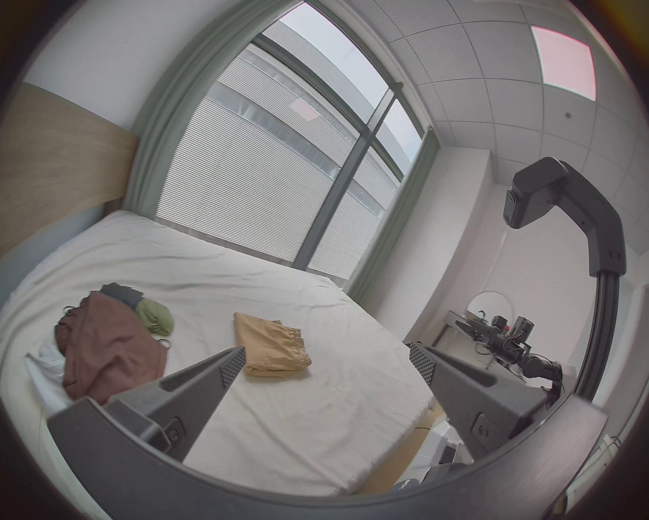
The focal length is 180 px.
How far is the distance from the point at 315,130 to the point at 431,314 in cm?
262.5

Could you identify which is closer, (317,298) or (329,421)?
(329,421)

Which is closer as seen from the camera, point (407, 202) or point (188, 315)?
point (188, 315)

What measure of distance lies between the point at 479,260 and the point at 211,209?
3.26 meters

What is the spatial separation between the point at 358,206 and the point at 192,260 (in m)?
1.69

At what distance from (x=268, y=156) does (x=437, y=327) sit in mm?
2941

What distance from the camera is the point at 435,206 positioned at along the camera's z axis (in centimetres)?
207.9

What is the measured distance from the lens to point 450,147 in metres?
2.06

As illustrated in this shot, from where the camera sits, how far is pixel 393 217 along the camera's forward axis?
6.963 feet

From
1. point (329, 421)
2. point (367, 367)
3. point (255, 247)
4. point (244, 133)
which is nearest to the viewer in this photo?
point (329, 421)

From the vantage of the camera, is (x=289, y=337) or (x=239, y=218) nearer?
(x=289, y=337)

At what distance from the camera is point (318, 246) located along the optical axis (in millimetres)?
1832

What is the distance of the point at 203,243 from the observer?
3.440 ft

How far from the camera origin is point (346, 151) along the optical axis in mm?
1659

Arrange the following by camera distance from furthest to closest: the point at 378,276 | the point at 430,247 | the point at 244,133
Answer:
the point at 378,276 → the point at 430,247 → the point at 244,133

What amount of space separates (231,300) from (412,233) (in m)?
2.28

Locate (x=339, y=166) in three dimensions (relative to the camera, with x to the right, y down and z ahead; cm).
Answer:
(15.8, -97.7, 169.1)

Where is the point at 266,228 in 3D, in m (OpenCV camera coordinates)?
(-0.516, -0.291, 1.513)

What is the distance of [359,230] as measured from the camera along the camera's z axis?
81.39 inches

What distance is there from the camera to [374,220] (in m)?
2.14

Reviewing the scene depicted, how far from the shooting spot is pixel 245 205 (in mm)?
1330

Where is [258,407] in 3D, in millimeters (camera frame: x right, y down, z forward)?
(-163, 363, 339)

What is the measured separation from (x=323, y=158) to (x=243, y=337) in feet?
5.41
